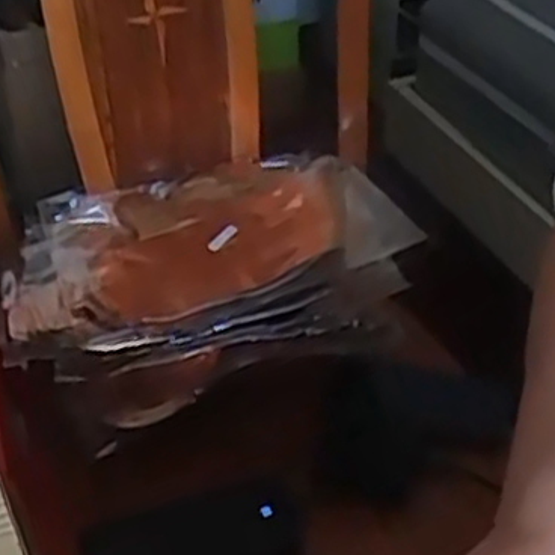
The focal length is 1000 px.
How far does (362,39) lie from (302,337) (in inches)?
14.33

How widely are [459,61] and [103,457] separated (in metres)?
1.295

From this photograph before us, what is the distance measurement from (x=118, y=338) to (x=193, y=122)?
312 millimetres

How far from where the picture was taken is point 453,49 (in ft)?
6.121

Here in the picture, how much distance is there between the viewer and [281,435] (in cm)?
87.7

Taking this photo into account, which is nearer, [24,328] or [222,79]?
[24,328]

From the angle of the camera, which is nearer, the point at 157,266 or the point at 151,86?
the point at 157,266

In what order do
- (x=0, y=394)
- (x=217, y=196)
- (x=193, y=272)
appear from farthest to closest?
(x=217, y=196) > (x=193, y=272) > (x=0, y=394)

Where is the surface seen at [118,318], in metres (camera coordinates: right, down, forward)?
(-0.128, 0.034, 0.813)

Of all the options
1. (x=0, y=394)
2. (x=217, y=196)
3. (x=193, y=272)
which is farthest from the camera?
(x=217, y=196)

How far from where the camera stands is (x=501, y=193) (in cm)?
203.3

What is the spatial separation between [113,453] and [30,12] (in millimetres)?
1385

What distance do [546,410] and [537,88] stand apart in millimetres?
1709

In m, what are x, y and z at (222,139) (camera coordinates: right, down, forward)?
(-0.058, -0.145, 1.062)

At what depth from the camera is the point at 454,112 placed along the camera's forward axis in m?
1.879

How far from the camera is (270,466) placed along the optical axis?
848mm

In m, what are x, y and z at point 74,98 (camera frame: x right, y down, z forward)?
(-0.194, -0.171, 0.977)

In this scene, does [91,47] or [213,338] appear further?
[91,47]

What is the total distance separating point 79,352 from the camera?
800 millimetres

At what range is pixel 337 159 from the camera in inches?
39.60

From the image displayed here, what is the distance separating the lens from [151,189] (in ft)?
3.243

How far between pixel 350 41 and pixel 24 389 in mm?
487

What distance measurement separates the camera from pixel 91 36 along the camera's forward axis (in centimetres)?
99.2
